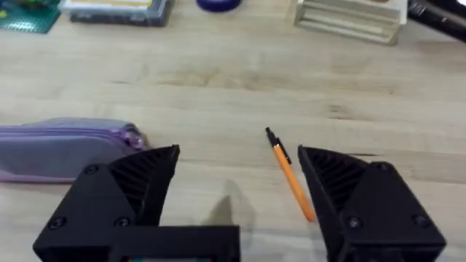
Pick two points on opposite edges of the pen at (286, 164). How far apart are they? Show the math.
Actual size ≈ 14.4 cm
Edge pixels: (268, 127), (313, 220)
Size in pixels = √((313 − 268)² + (220 − 127)²) = 103 px
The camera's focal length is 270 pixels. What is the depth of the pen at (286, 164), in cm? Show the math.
Depth = focal length × actual size / size in pixels = 270 × 14.4 / 103 = 37.7 cm
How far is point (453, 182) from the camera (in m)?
0.371
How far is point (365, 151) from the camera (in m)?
0.394
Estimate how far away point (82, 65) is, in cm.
48.0
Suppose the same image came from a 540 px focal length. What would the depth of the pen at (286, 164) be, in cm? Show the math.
Depth = focal length × actual size / size in pixels = 540 × 14.4 / 103 = 75.5 cm
